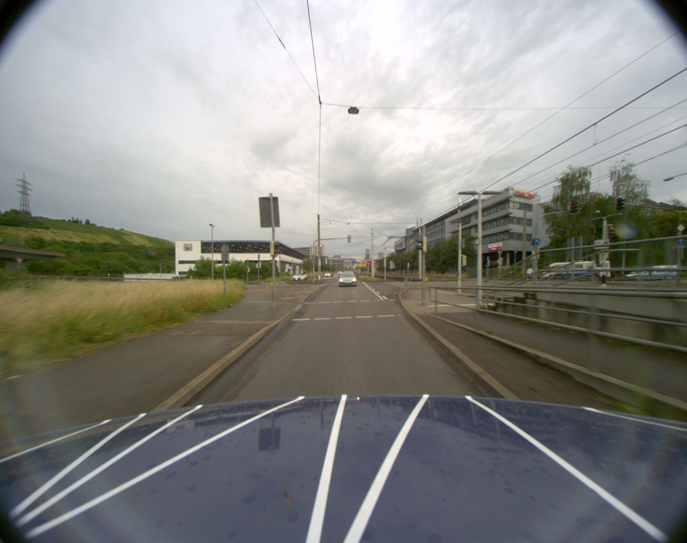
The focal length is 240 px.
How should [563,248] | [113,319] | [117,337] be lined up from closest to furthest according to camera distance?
[117,337]
[113,319]
[563,248]

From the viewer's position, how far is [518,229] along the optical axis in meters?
54.6

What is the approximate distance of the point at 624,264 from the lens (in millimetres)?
38146

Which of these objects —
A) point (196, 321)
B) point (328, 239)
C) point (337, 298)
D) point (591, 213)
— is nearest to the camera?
point (196, 321)

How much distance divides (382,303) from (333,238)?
22.9 m

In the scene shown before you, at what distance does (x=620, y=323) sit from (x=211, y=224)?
3805 centimetres

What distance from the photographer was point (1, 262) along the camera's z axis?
20.0 meters

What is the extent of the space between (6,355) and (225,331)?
137 inches

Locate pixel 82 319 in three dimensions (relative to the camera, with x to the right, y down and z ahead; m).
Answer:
(-6.00, 1.03, 5.51)

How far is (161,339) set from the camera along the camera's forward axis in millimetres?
5654

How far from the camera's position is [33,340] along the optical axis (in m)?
4.36

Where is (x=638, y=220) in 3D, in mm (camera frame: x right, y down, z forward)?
(44171, -8074, 36343)

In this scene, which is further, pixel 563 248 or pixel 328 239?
pixel 563 248

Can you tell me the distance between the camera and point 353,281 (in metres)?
24.5

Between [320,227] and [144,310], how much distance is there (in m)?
38.6

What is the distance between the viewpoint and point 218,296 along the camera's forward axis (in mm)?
11912

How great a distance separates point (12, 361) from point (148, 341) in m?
1.89

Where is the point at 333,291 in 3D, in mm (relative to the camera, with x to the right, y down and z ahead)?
(-949, 1384, 19300)

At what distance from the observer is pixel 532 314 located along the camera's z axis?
587 centimetres

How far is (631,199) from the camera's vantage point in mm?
37208

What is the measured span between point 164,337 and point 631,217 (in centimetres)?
5822

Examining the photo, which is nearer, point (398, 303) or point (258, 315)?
point (258, 315)

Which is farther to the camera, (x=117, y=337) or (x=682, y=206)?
(x=682, y=206)
